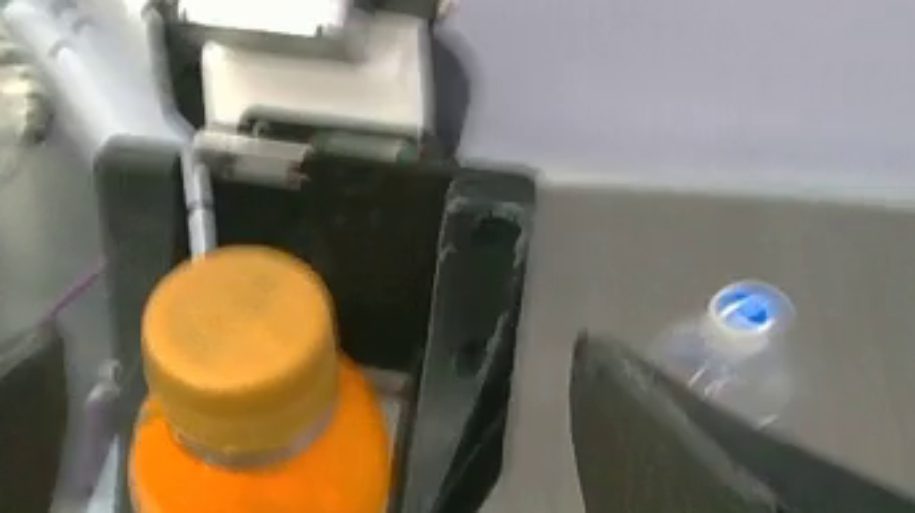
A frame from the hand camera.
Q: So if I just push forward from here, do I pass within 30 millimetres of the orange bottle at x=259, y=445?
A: no
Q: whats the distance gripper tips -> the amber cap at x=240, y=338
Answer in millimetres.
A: 66 millimetres
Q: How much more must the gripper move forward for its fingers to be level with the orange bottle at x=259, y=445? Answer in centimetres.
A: 2.2 centimetres
